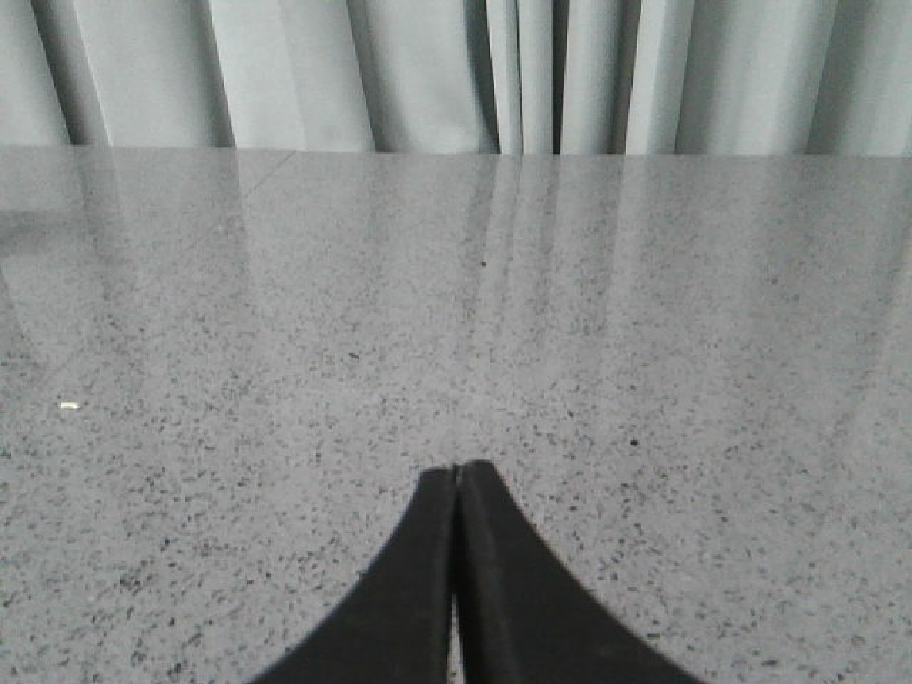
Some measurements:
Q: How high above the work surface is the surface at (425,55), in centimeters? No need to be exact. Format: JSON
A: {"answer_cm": 8}
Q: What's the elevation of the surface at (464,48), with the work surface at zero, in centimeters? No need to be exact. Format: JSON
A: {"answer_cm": 8}
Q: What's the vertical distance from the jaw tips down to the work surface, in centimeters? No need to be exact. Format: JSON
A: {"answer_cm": 8}
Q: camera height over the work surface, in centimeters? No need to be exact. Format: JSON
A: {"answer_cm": 16}
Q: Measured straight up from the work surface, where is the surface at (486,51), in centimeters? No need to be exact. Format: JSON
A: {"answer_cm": 8}
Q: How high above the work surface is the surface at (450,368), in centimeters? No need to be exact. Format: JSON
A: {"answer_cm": 0}
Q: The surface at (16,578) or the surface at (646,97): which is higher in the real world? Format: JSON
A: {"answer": "surface at (646,97)"}
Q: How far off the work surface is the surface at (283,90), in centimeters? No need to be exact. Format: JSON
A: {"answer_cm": 5}
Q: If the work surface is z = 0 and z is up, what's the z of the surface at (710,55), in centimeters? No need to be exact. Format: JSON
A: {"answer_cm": 8}
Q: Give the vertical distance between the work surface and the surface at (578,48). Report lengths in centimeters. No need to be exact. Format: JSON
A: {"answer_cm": 8}
